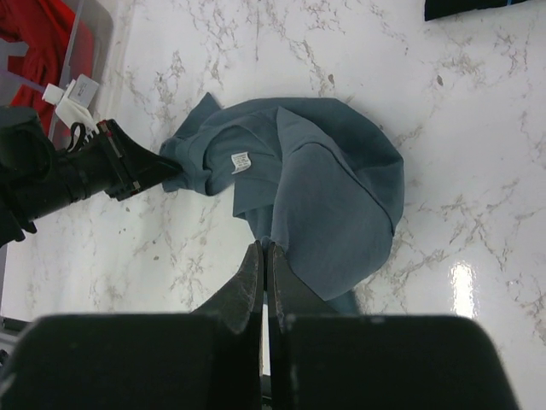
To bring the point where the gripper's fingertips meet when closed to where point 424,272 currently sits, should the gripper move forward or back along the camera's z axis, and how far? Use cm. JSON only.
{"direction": "forward", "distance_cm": 21.3}

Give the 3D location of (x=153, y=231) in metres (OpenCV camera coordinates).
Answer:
(-0.187, 0.042, 0.531)

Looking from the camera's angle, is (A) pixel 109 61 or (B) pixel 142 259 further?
(A) pixel 109 61

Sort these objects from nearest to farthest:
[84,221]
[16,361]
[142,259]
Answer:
[16,361]
[142,259]
[84,221]

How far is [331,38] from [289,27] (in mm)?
68

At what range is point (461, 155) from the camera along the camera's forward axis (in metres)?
0.359

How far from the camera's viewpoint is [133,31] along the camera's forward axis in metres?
0.603

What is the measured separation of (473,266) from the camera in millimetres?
344

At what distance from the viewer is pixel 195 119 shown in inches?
19.96

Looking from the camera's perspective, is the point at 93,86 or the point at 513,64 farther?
the point at 93,86

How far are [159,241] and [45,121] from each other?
13.44 inches

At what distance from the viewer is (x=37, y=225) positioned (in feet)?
2.174

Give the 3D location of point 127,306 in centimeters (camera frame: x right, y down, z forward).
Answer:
(-23.5, 16.3, 54.0)

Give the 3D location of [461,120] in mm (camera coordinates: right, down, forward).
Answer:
(209, -93, 362)

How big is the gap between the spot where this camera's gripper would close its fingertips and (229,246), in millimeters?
327

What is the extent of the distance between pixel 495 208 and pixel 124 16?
26.76 inches

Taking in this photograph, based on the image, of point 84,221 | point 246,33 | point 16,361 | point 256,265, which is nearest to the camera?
point 16,361

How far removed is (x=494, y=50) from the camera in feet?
1.168

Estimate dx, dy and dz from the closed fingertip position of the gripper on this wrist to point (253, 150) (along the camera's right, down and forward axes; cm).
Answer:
(-2.0, -9.1, 27.5)

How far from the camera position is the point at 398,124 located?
0.390 m

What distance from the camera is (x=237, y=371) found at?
2.12 inches

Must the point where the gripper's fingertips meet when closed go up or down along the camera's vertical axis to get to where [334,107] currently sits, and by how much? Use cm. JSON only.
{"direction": "up", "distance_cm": 13.8}

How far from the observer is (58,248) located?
2.062ft

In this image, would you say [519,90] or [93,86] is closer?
[519,90]

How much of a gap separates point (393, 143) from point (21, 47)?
799mm

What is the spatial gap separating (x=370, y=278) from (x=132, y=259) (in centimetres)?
37.8

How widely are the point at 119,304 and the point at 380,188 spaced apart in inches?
17.94
